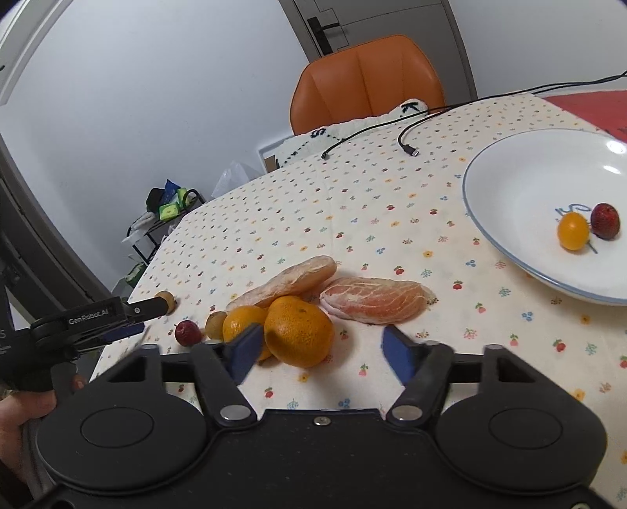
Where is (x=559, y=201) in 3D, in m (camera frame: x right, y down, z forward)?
(0.192, -0.047, 0.178)

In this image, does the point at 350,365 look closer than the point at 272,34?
Yes

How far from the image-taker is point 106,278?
2290mm

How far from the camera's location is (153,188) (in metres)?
1.664

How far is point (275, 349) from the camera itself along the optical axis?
16.8 cm

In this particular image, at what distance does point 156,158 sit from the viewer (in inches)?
64.72

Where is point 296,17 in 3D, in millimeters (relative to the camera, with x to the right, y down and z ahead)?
(-142, -1274, 1146)

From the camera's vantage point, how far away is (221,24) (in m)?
1.151

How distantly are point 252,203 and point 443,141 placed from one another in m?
0.287

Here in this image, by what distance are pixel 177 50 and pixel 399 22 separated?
1.255m

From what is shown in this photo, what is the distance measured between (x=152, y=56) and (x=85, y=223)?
155.2cm

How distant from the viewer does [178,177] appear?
68.57 inches

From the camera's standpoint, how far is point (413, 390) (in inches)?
2.63

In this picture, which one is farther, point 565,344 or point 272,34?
point 272,34

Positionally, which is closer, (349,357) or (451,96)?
(349,357)

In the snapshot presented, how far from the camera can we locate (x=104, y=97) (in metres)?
1.316

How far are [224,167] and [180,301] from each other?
1.605 metres

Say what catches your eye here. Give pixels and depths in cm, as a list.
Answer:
- mandarin (300, 331): 16.3 cm
- white plate (510, 188): 20.1 cm
